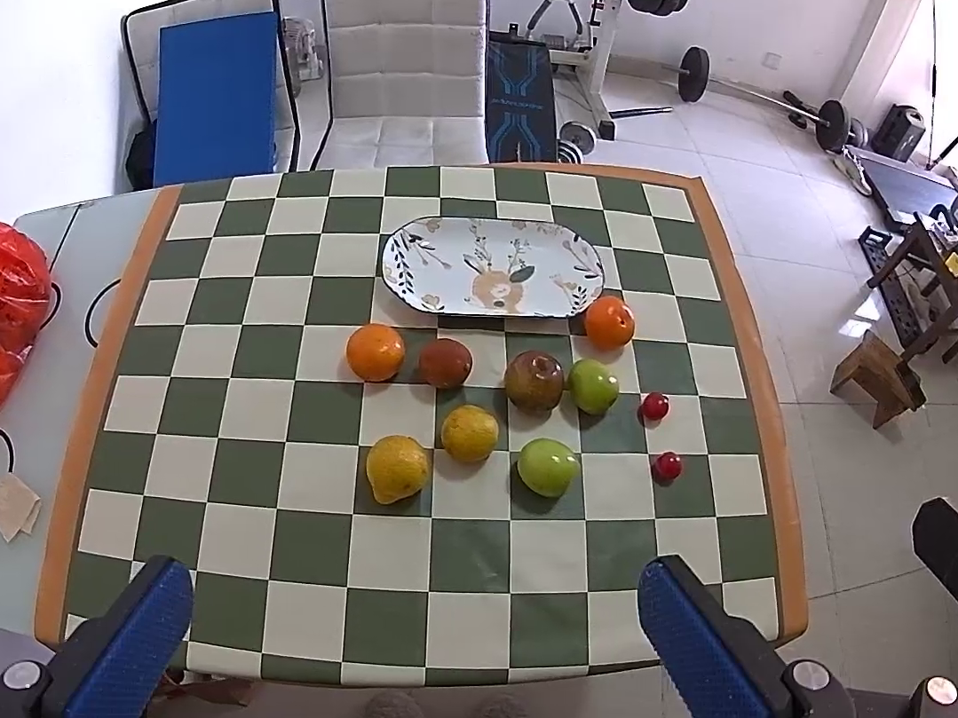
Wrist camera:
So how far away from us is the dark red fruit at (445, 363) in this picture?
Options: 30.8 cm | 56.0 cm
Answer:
56.0 cm
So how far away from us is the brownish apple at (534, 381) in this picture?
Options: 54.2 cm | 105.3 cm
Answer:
54.2 cm
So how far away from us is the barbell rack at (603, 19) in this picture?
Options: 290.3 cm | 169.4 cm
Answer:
169.4 cm
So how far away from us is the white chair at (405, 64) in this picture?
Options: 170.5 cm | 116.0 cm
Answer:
116.0 cm
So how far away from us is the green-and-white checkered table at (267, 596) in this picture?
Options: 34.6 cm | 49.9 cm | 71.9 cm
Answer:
49.9 cm
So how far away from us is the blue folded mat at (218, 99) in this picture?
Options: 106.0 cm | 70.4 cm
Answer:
106.0 cm
